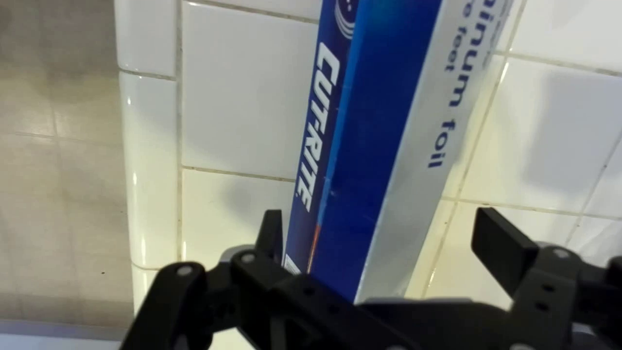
In this picture, how far from the camera is the silvery-white panel near x=415, y=194? I need it in meters. Leave out the unit.
0.157
How much is the distance from the silvery-white panel near x=415, y=194 to the spot at x=560, y=307? I need it in meters. Leave out the unit.
0.077
How far away from the viewer does the spot at x=393, y=112 sit? I need it in meters. Leave out the unit.
0.140
How far away does the spot at x=93, y=108 sit from the point where this was shot? I need it in meters. Leave out the unit.
1.135
Would you say the spot at x=41, y=151 sits under 2.4 m away from the camera? Reply YES or NO.
YES
